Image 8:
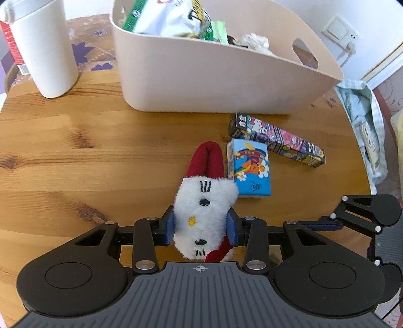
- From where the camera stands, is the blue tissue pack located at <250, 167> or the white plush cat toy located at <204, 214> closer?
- The white plush cat toy.
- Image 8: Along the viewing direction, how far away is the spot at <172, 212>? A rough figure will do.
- 132 millimetres.
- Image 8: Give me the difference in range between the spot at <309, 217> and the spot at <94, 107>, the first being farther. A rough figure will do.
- 32 millimetres.
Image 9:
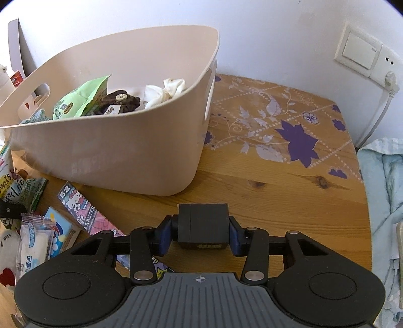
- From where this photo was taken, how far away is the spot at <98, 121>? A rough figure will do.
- 93 millimetres.
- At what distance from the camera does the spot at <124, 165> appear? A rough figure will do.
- 139 millimetres.
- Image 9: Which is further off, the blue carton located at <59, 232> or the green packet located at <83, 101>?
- The green packet.
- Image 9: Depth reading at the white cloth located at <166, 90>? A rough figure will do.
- 237 millimetres.
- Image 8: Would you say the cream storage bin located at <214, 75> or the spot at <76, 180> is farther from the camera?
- The spot at <76, 180>.
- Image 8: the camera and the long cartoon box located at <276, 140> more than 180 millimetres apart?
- Yes.
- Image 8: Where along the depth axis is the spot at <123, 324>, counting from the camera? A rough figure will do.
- 35 millimetres.
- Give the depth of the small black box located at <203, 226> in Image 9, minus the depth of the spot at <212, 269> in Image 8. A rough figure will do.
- 59 millimetres.
